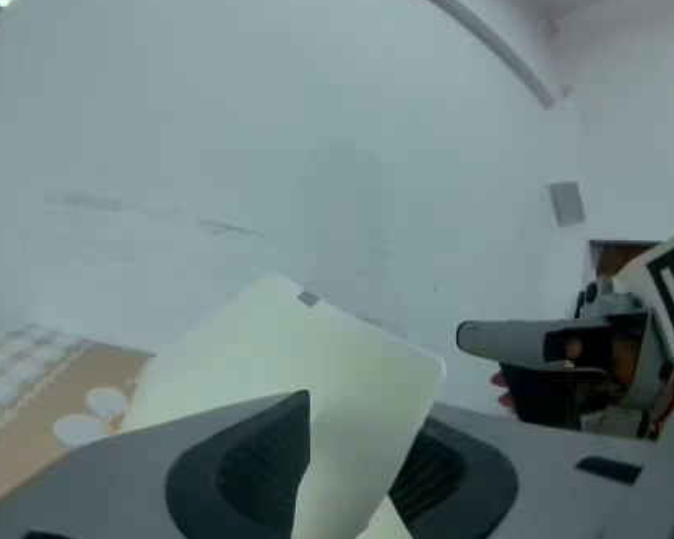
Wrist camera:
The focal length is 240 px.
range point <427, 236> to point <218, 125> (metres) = 0.59
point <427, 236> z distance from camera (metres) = 0.66
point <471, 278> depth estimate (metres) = 0.74
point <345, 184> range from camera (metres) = 0.56
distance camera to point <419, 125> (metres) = 0.63
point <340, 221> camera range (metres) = 0.56
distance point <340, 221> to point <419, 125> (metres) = 0.38
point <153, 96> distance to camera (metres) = 0.39
